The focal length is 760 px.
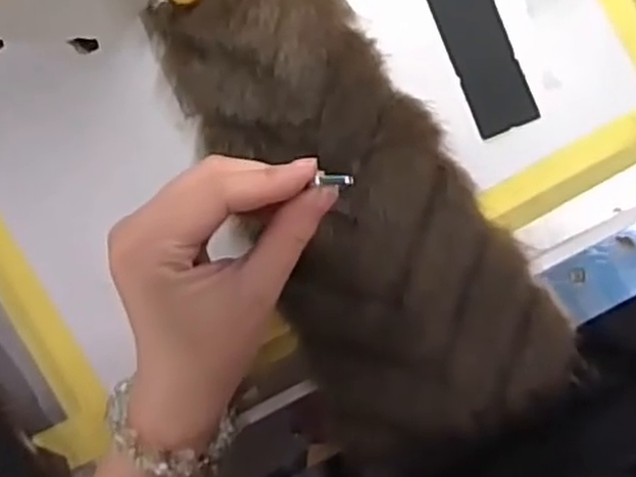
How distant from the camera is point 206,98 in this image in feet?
1.194

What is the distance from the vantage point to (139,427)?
0.338 m

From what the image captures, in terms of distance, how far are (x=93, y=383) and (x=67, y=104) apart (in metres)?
0.144

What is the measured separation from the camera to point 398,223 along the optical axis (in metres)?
0.353

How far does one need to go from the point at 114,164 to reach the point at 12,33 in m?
0.080

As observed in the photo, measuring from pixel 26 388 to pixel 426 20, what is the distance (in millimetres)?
279

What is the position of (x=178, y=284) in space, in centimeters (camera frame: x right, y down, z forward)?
(-5.2, 1.6, 29.3)

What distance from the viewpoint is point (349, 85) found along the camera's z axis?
13.80 inches

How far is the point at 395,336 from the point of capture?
366 mm

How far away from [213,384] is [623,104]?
0.743ft

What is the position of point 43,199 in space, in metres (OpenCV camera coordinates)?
(-0.139, -0.021, 0.397)

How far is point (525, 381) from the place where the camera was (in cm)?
37.0

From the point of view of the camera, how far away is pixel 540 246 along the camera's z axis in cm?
36.4

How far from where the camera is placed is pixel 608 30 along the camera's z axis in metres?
0.345

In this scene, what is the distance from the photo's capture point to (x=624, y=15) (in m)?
0.343

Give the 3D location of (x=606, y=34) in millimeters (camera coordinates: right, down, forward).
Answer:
(138, -98, 346)

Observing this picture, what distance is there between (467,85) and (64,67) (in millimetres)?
200

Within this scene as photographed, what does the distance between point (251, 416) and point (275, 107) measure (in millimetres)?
158
